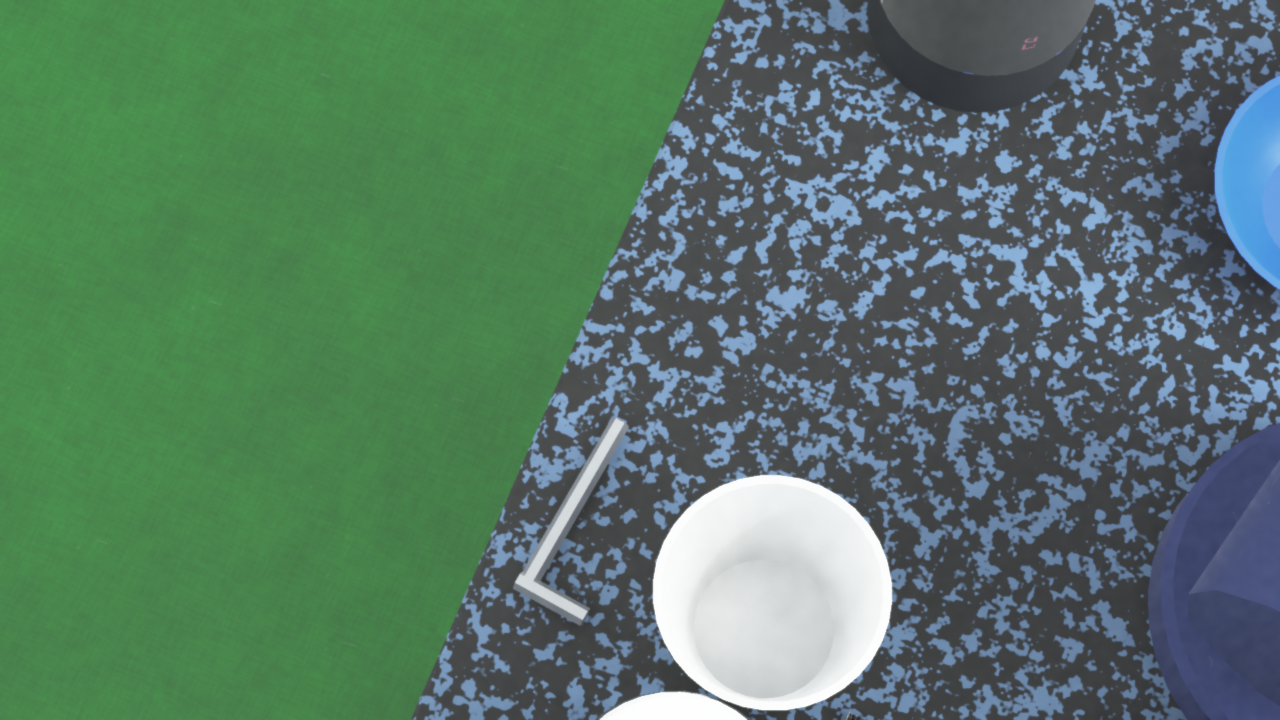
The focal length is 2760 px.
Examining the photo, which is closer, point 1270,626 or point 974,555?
point 1270,626

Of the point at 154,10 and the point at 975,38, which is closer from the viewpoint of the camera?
the point at 975,38

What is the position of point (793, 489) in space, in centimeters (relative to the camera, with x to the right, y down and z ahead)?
(5.5, 4.7, 99.6)

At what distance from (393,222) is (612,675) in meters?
0.768

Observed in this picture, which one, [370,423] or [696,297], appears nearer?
[696,297]

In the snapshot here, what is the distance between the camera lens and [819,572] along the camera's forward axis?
41.22 inches

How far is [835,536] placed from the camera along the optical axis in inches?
39.87

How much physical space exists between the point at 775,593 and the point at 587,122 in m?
0.782

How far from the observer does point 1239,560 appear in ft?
3.005

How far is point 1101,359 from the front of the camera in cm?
108.5

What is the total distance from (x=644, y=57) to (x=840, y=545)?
0.839 m

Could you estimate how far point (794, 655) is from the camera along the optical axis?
104.9 centimetres

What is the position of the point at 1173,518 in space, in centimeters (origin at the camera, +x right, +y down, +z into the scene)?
(20.1, 6.0, 104.2)

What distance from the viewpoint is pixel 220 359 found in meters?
1.750

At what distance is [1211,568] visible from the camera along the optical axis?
3.066 ft

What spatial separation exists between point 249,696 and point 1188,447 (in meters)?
0.783

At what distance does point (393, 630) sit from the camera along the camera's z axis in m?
1.702

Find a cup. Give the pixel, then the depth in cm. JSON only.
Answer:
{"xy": [772, 592], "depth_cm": 105.6}
